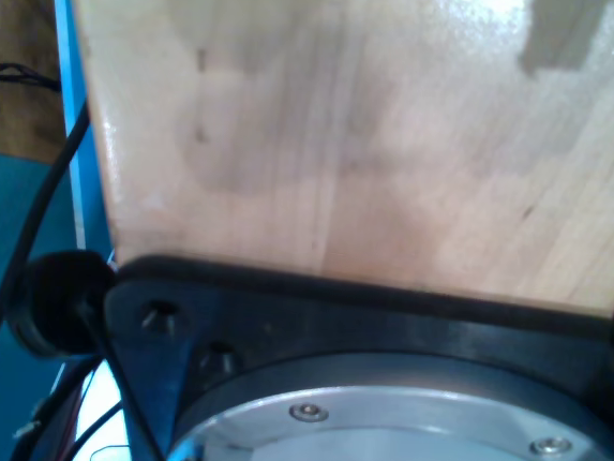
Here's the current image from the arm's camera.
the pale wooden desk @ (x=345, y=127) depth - 11 cm.
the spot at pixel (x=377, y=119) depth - 11 cm.
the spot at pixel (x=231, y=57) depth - 10 cm.
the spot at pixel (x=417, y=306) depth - 14 cm.
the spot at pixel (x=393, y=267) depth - 13 cm.
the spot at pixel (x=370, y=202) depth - 12 cm.
